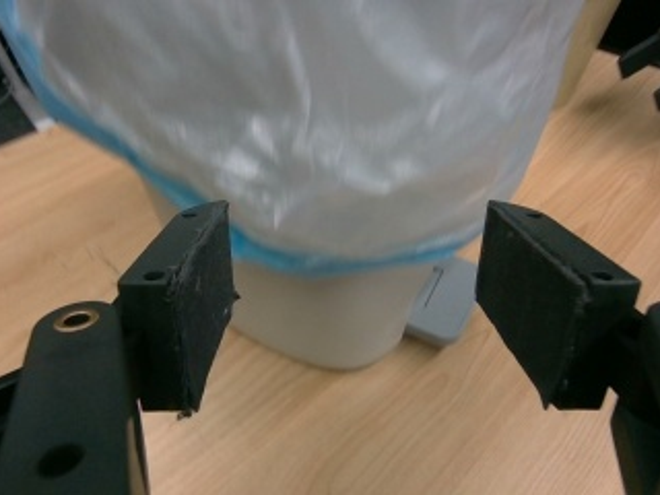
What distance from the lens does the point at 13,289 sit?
0.34 m

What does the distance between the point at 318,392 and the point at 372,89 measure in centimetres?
20.8

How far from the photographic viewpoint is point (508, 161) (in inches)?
6.71

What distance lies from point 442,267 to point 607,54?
0.48 m

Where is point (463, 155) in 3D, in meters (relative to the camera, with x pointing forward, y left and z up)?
(0.148, -0.044, 0.030)

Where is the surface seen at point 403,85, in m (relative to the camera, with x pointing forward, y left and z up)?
(0.132, -0.021, 0.048)

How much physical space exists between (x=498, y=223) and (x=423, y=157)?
0.166ft

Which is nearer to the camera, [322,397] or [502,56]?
[502,56]

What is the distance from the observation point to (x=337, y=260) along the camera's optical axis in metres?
0.17

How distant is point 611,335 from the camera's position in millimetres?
75

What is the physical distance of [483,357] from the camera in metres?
0.30

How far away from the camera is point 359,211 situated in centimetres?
15.2

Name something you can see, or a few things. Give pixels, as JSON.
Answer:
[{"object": "bag", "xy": [302, 114]}]

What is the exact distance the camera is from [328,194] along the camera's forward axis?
0.483ft

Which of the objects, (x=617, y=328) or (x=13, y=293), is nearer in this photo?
(x=617, y=328)

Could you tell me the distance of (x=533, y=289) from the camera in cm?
8.7

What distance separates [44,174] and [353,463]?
0.39 meters

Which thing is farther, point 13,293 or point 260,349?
point 13,293
